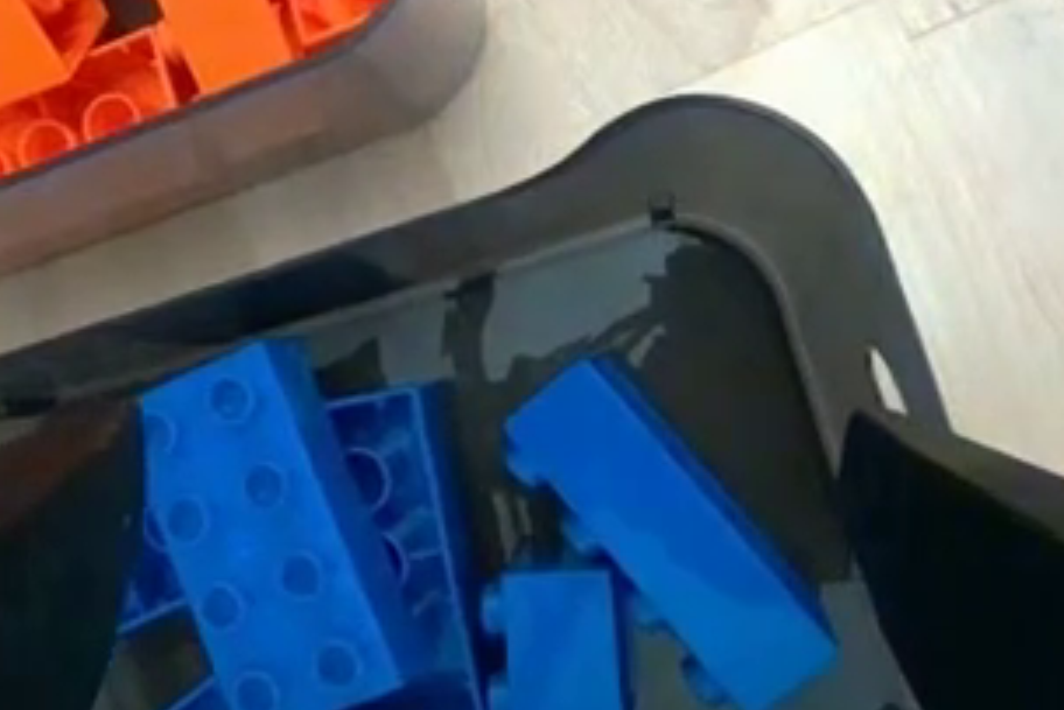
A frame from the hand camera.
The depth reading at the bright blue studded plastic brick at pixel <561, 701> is 8 inches.
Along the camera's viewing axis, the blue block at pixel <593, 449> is 8 inches out.
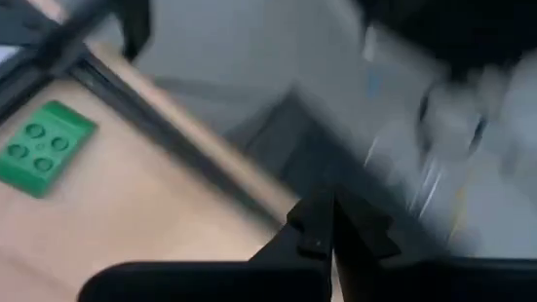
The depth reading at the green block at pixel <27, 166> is 8 inches.
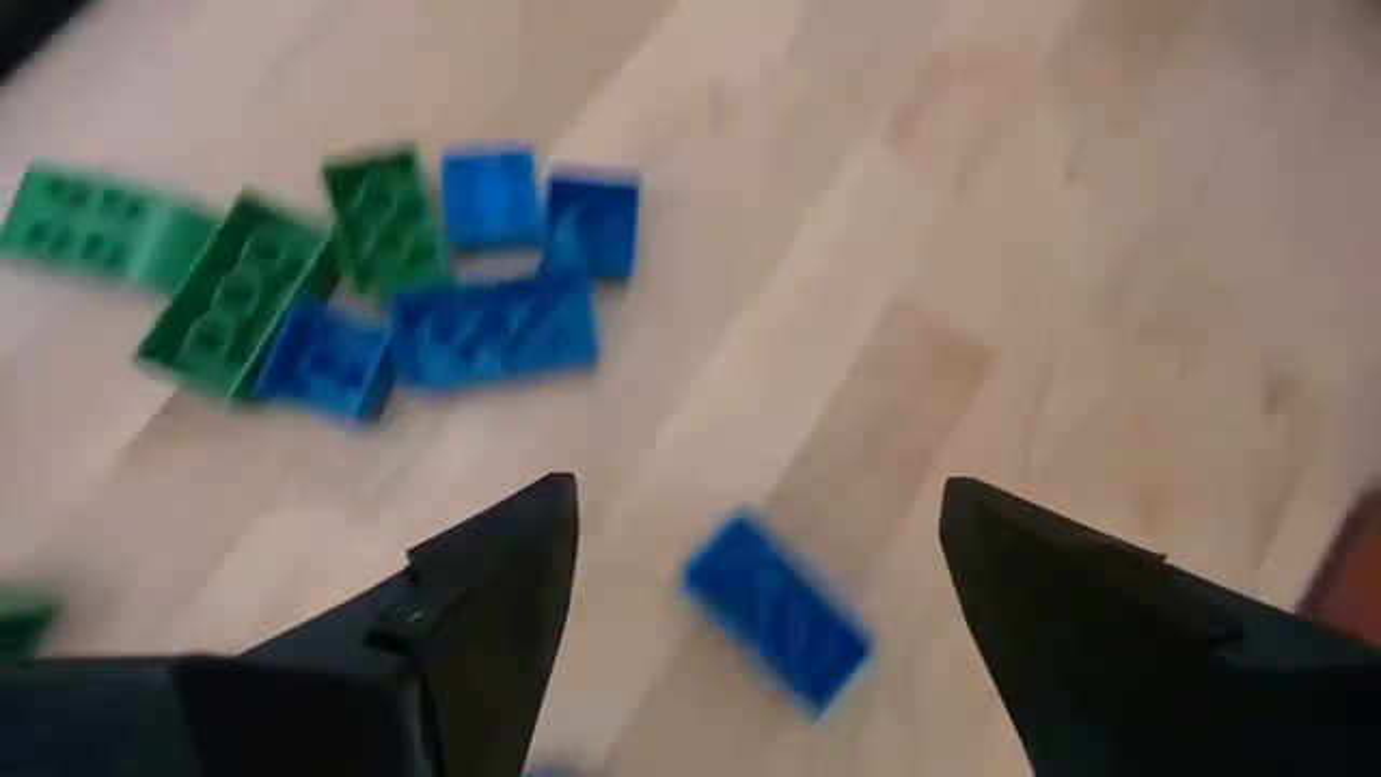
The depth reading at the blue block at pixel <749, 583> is 9 inches.
